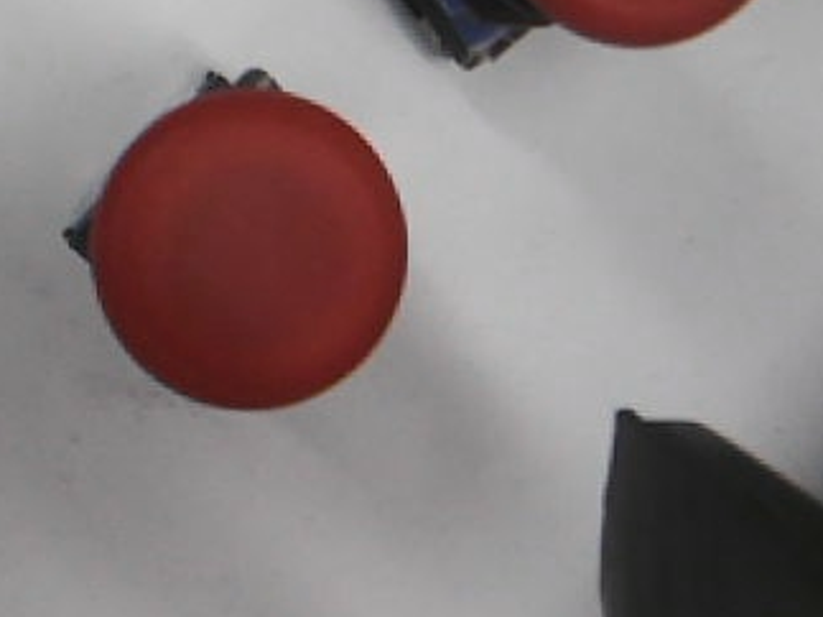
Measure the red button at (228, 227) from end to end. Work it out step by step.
Physical size ~ 3.8 cm
Edge pixels: (139, 138), (361, 360)
Apparent size = sqrt((361 - 139)**2 + (360 - 138)**2) = 314 px
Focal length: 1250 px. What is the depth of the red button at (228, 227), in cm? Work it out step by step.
Distance from the camera = focal length * physical size / apparent size = 1250 * 3.8 / 314 = 15.1 cm
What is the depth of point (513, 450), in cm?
23.6
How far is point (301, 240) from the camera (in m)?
0.149
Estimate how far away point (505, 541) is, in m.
0.237
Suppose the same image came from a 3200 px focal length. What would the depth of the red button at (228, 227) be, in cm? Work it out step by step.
Distance from the camera = focal length * physical size / apparent size = 3200 * 3.8 / 314 = 38.7 cm
